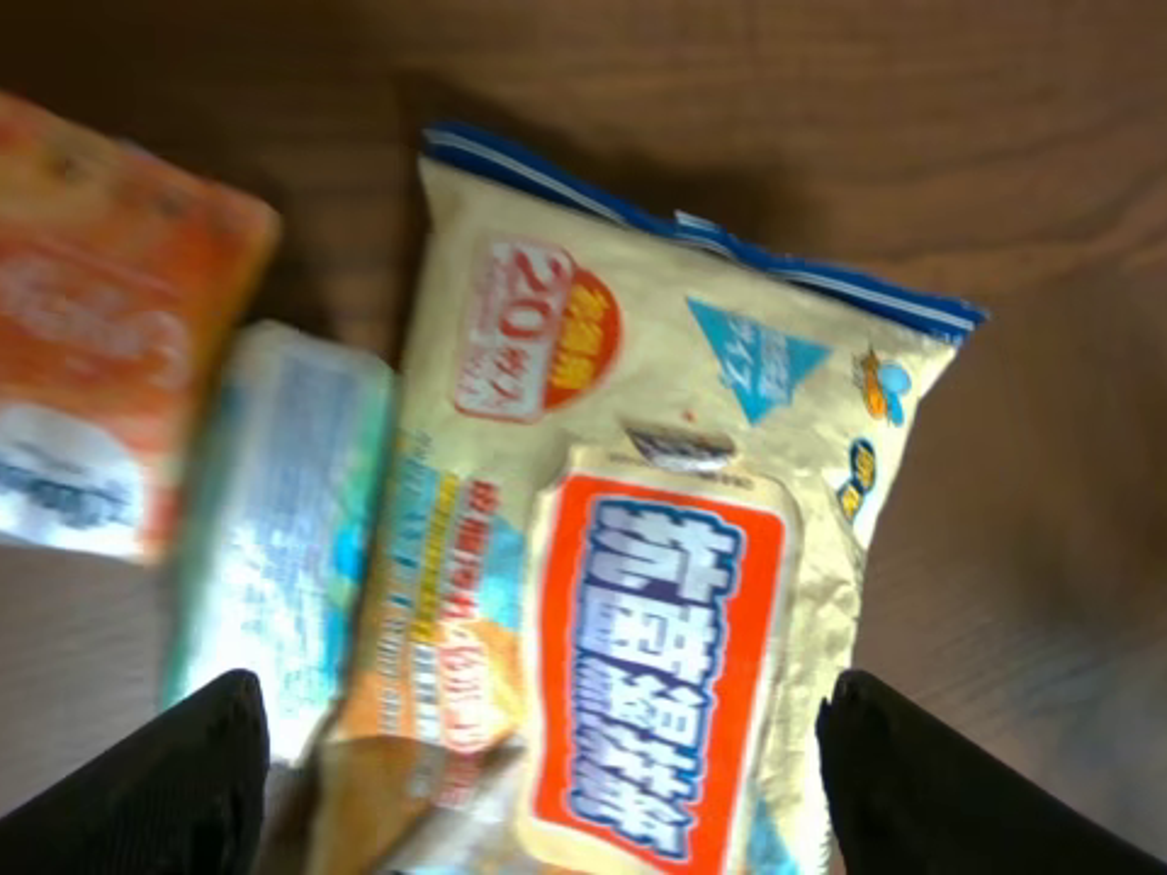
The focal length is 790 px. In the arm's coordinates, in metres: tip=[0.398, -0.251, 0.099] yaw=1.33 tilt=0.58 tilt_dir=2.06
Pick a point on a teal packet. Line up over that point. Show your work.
Teal packet: at (280, 511)
Going straight down, the gripper lands at: (370, 570)
Gap right in the image ≈ -0.018 m
Gap up in the image ≈ 0.015 m
Image right, in the arm's axes = (cos(yaw), sin(yaw)) = (cos(1.33), sin(1.33)) = (0.238, 0.971)
Image up, in the arm's axes = (-sin(yaw), cos(yaw)) = (-0.971, 0.238)
Move = gap right × image right + gap up × image up = -0.018 × (0.238, 0.971) + 0.015 × (-0.971, 0.238) = (-0.019, -0.014) m
New position = tip + move = (0.398, -0.251) + (-0.019, -0.014) = (0.379, -0.265) m
Length of the move = √((-0.019)² + (-0.014)²) = 0.024 m
Lined up already (within 0.02 m)? 0.024 ≥ 0.02, so no
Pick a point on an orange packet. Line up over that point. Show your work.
Orange packet: at (91, 256)
Going straight down, the gripper lands at: (370, 570)
Gap right in the image ≈ -0.049 m
Gap up in the image ≈ 0.061 m
Image right, in the arm's axes = (cos(yaw), sin(yaw)) = (cos(1.33), sin(1.33)) = (0.238, 0.971)
Image up, in the arm's axes = (-sin(yaw), cos(yaw)) = (-0.971, 0.238)
Move = gap right × image right + gap up × image up = -0.049 × (0.238, 0.971) + 0.061 × (-0.971, 0.238) = (-0.071, -0.033) m
New position = tip + move = (0.398, -0.251) + (-0.071, -0.033) = (0.327, -0.284) m
Length of the move = √((-0.071)² + (-0.033)²) = 0.078 m
Lined up already (within 0.02 m)? 0.078 ≥ 0.02, so no
